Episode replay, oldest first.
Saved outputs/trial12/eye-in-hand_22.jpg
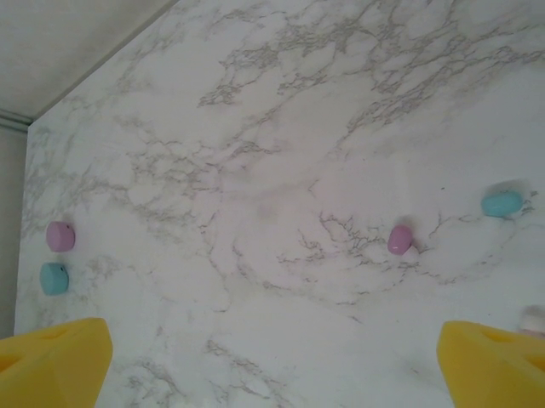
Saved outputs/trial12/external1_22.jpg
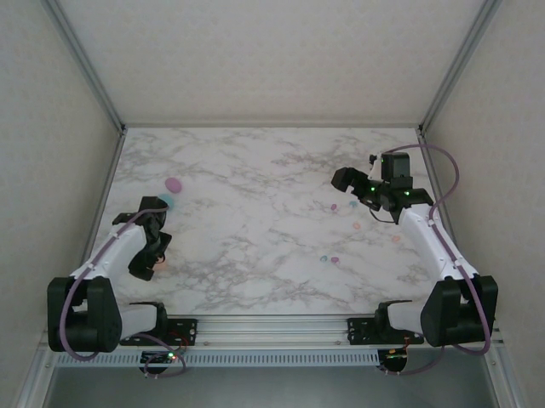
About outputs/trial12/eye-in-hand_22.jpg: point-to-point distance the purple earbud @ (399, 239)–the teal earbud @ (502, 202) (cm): 6
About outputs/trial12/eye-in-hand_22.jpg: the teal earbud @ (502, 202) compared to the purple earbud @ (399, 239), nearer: teal earbud
